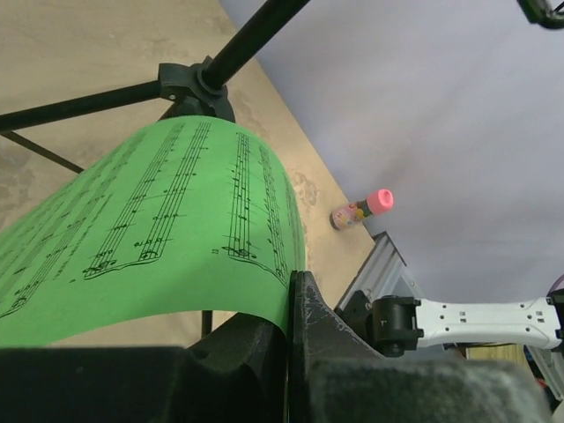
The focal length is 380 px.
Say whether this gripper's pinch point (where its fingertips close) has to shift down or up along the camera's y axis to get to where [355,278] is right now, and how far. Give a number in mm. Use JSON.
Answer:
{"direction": "down", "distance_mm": 106}

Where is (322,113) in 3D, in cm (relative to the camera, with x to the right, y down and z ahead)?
(9.0, -21.4, 82.3)

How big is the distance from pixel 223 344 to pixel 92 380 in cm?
4.8

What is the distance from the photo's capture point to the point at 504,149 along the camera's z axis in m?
0.662

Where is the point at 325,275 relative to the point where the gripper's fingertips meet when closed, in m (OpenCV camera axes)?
(0.076, 0.090, 0.538)

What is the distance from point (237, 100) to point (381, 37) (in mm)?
292

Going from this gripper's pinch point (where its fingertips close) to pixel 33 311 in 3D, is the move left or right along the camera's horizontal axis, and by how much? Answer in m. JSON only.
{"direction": "left", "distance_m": 0.068}

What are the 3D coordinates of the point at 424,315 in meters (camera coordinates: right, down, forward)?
(0.213, 0.156, 0.548)

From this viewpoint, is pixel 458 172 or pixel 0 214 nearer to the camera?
pixel 0 214

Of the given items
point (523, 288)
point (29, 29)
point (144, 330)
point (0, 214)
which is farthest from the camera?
point (523, 288)

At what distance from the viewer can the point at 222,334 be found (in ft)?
0.284

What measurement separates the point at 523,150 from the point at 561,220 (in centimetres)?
15.6

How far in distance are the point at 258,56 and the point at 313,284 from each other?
80.4 cm

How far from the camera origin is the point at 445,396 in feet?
0.098

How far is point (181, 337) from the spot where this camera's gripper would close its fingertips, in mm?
376

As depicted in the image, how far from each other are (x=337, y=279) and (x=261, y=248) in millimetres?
613

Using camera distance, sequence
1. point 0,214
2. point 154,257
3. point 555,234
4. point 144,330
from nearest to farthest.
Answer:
point 154,257
point 0,214
point 144,330
point 555,234

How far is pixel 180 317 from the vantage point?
485mm

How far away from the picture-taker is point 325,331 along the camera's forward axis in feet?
0.282

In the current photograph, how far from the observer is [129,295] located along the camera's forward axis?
0.326 feet

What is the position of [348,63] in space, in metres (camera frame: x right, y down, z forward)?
(0.133, -0.295, 0.745)

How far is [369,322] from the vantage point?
605mm

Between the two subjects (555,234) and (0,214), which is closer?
(0,214)

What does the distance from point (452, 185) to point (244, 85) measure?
45.8cm

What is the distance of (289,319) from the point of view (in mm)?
100

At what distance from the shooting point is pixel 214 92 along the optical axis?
30.2 centimetres

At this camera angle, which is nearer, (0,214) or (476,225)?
(0,214)
